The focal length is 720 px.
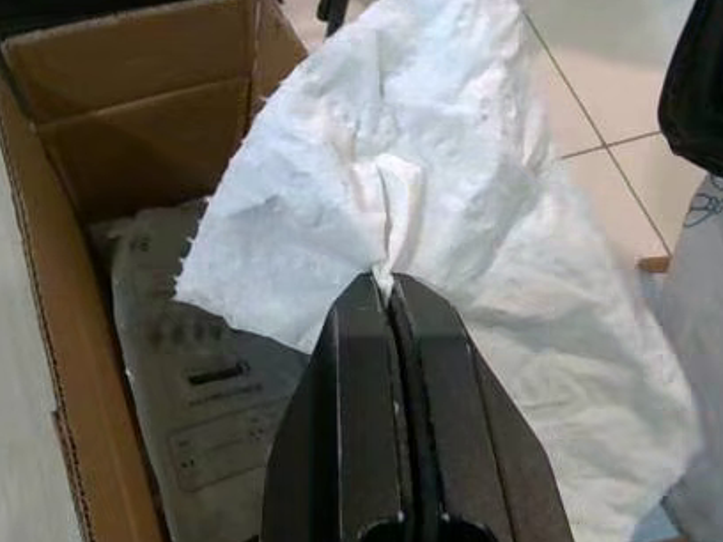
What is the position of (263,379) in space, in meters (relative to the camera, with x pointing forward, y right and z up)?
(0.652, -0.089, -0.097)

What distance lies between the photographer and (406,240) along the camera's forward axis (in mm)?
115

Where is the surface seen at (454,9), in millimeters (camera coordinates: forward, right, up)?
(130, 17, 48)

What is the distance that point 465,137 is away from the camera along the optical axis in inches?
4.94

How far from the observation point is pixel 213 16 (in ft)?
1.537

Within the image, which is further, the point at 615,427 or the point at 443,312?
the point at 615,427

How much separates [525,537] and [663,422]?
76mm

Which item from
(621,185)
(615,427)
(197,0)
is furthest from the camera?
(621,185)

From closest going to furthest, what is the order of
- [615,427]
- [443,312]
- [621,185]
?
1. [443,312]
2. [615,427]
3. [621,185]

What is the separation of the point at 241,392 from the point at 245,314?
20.82 inches

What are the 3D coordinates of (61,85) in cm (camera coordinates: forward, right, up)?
(46.9, -20.3, 12.4)

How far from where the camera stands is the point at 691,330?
1.945 feet

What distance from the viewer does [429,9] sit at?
0.131 metres

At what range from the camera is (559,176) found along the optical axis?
13.9 centimetres

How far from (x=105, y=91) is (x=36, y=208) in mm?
109

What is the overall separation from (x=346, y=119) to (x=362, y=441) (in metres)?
0.069

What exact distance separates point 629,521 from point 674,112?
425 millimetres

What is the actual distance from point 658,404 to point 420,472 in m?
0.077

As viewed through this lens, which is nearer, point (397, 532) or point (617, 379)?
point (397, 532)

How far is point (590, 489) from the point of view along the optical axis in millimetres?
127

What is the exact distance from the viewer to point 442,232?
0.120 metres

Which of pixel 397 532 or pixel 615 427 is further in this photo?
pixel 615 427

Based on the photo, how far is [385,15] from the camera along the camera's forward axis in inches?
5.12
